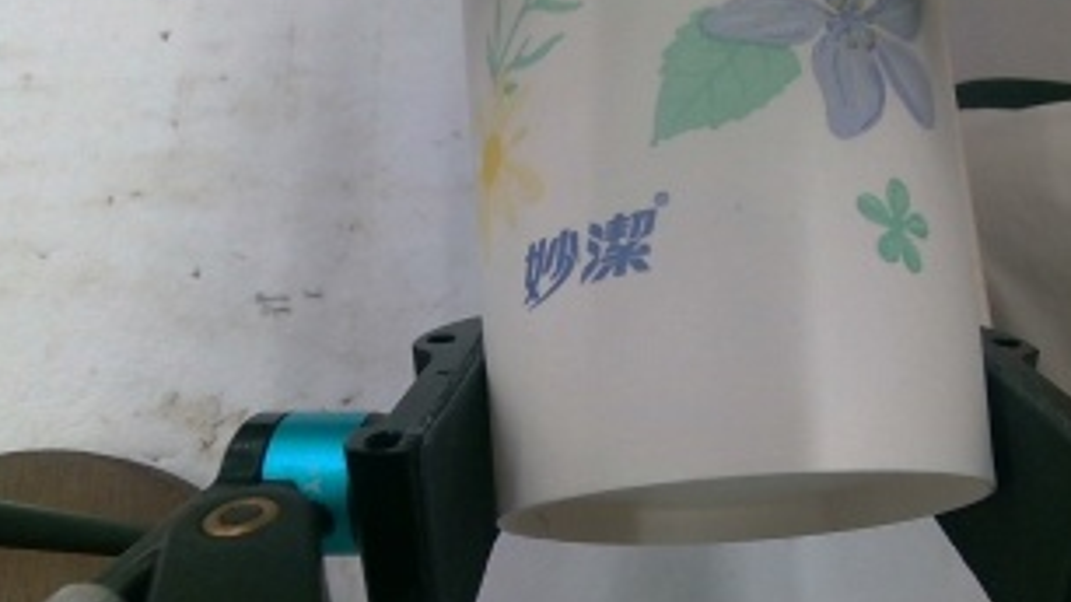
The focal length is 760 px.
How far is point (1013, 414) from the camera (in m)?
0.075
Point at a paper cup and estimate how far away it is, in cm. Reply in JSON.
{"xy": [726, 215], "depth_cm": 6.2}
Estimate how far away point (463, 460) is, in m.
0.073
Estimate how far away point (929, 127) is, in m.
0.070
